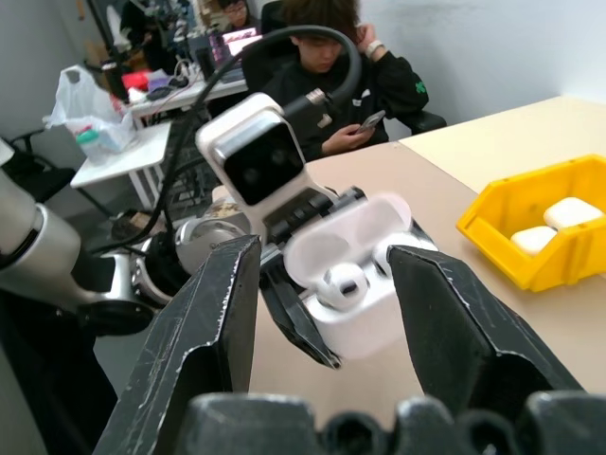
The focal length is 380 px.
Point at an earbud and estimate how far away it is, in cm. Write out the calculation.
Location: (344, 284)
Opposite edges: (327, 271), (358, 303)
Span in pixels = √((358 - 327)² + (303 - 271)²) = 45 px
Actual span ≈ 1.6 cm
Depth = focal length × actual span / span in pixels = 380 × 1.6 / 45 = 13.5 cm
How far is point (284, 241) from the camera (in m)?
0.198
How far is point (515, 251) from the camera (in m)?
0.352
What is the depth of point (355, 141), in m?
1.150
